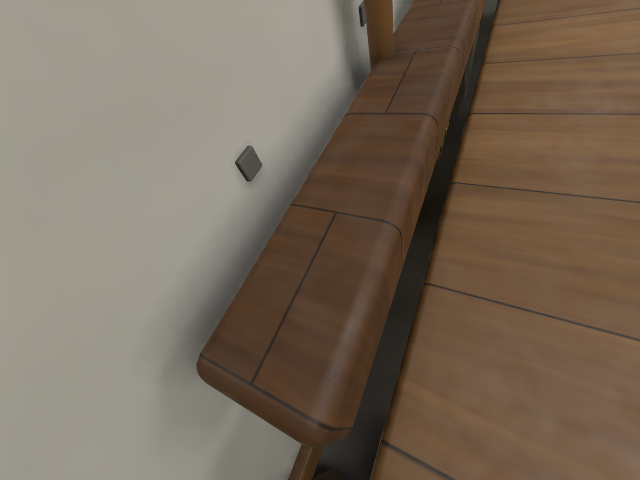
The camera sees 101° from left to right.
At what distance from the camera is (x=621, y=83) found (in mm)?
341

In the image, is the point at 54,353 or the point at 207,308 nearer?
the point at 54,353

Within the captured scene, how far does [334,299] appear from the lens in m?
0.181

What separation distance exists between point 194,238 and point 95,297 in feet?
0.238

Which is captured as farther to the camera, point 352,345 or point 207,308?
point 207,308

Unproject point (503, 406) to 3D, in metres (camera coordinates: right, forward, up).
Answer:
(0.136, 0.196, -0.124)

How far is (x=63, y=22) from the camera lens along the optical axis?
123 millimetres

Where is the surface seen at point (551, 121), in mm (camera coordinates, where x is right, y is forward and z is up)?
(295, 336, 151)

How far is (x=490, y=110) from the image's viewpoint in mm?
376

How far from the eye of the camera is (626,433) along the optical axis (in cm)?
17.3

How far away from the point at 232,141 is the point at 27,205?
0.136m

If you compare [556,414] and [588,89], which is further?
[588,89]

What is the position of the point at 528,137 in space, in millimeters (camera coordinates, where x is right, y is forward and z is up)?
(262, 331, 129)

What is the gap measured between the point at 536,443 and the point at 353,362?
14.4 centimetres

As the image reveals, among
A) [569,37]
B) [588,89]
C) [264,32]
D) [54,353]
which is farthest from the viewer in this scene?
[569,37]

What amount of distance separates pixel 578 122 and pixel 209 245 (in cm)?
45.0

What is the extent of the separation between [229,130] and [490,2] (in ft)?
10.484

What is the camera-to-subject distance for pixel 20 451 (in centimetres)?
14.2

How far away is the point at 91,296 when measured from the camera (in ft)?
0.513

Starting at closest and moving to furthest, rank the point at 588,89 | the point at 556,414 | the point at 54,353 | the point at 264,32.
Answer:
1. the point at 54,353
2. the point at 556,414
3. the point at 264,32
4. the point at 588,89

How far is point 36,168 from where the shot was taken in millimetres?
125

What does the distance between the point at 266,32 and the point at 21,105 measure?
0.619 ft

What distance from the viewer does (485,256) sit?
0.858 feet
